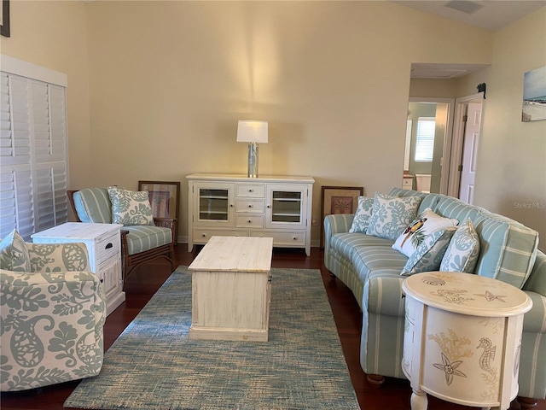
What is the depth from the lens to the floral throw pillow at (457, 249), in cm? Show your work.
Edge pixels: (470, 219), (454, 272)
Real span parallel to the image plane ≈ 28.5 cm
Apparent span = √((470 − 454)² + (272 − 219)²) = 55 px
Focal length ≈ 420 px
Distance = focal length × real span ÷ apparent span = 420 × 28.5 ÷ 55 = 217.6 cm
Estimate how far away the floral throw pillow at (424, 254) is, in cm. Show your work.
Edge pixels: (399, 274), (456, 227)
Real span parallel to the image plane ≈ 41.0 cm
Apparent span = √((456 − 399)² + (274 − 227)²) = 74 px
Distance = focal length × real span ÷ apparent span = 420 × 41.0 ÷ 74 = 232.7 cm
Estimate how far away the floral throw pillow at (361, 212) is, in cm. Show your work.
Edge pixels: (367, 196), (357, 233)
Real span parallel to the image plane ≈ 33.3 cm
Apparent span = √((367 − 357)² + (233 − 196)²) = 38 px
Distance = focal length × real span ÷ apparent span = 420 × 33.3 ÷ 38 = 368.1 cm
